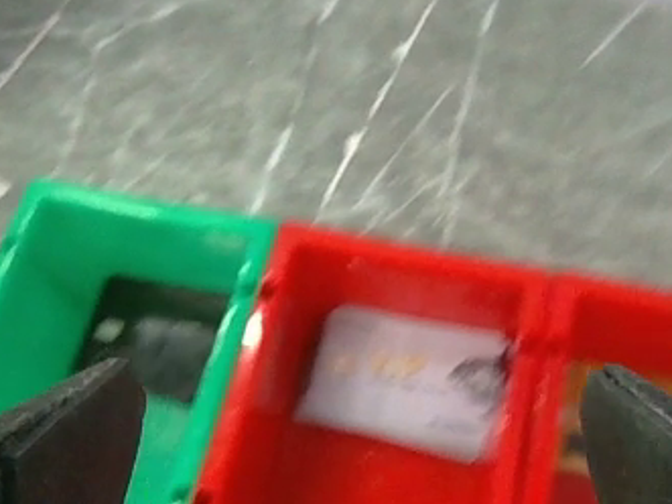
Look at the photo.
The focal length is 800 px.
The distance from the camera to the spot at 287,9 exceeds that to the spot at 409,474 by 144mm.
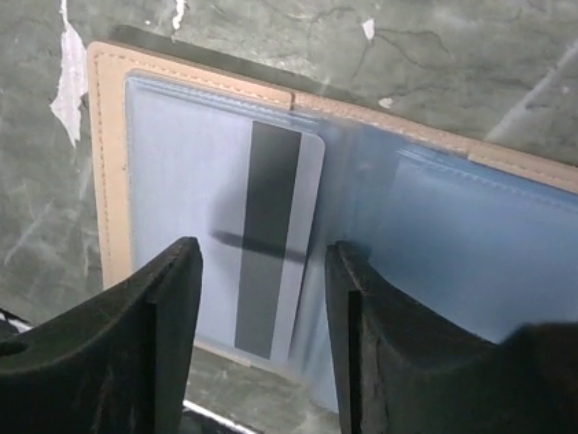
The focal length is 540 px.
The distance from the camera to the spot at 7,216 exceeds that to the spot at 533,40 by 95mm.
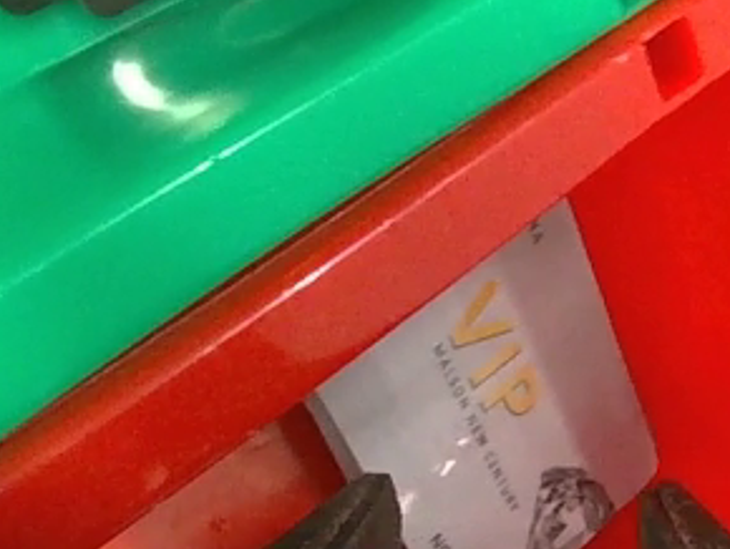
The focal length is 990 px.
The distance from the camera to the spot at 607,177 exceeds that to the spot at 497,132 by 69mm.
